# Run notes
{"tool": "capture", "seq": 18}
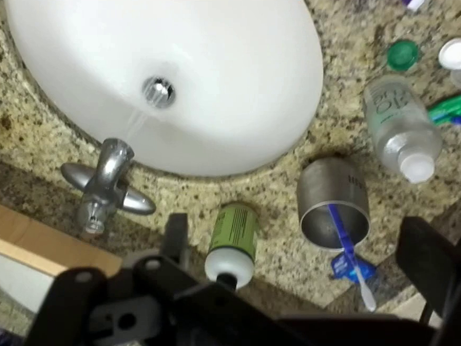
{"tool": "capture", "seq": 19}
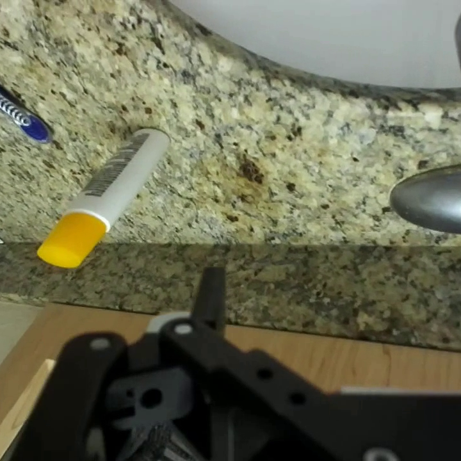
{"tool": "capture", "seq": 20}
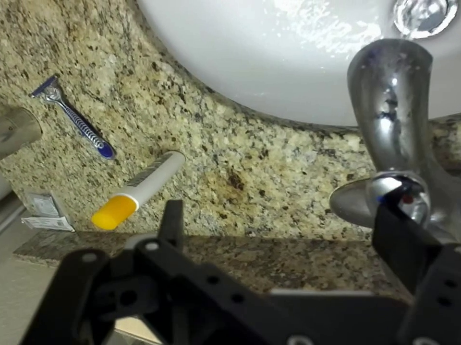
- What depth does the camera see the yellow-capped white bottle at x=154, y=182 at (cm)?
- 35.0 cm
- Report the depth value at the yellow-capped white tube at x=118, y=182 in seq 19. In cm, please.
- 29.9 cm
